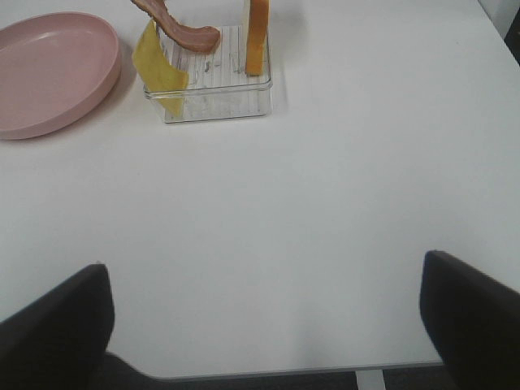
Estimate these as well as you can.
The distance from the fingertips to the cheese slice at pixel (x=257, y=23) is 14 inches.
